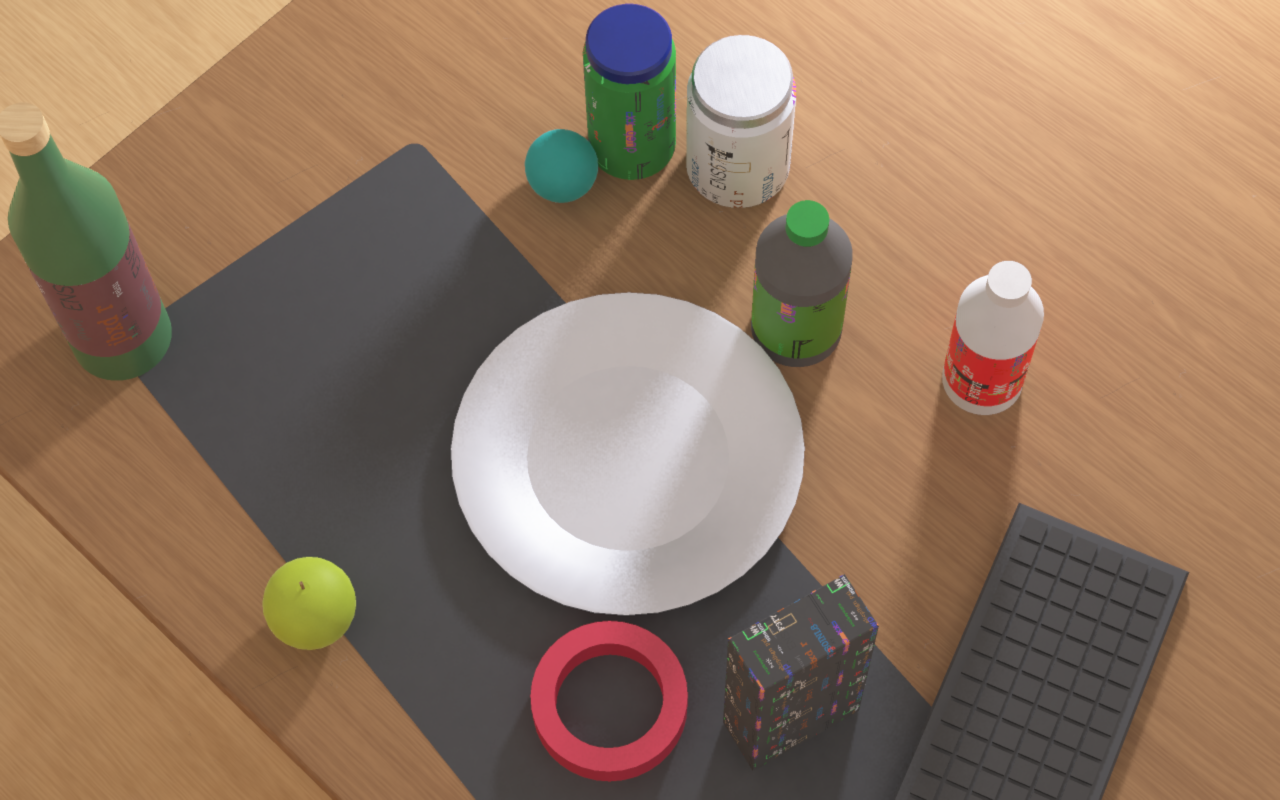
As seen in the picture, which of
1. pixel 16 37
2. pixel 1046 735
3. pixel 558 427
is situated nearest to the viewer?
pixel 1046 735

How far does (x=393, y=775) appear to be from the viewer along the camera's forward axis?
1.594 m

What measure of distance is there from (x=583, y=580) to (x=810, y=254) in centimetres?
28.3

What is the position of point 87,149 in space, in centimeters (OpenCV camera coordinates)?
(-60.9, -27.6, 252.9)

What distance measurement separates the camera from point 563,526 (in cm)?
166.9

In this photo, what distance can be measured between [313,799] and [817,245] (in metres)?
0.894

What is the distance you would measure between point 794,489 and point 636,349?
6.55 inches

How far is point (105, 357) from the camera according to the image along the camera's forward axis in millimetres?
1694

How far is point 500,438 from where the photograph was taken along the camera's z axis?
5.553 feet

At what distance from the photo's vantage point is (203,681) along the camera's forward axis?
226.2 cm

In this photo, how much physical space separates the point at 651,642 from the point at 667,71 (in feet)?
1.376

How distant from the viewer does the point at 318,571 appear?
1.600 meters

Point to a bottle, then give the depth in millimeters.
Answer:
(993,340), 1607 millimeters

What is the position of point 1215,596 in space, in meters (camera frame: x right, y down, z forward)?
(0.412, 0.141, 1.643)

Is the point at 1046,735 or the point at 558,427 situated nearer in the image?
the point at 1046,735

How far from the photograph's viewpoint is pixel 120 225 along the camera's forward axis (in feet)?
5.202

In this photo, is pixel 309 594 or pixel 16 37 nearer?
pixel 309 594

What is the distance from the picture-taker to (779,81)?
1.685 m
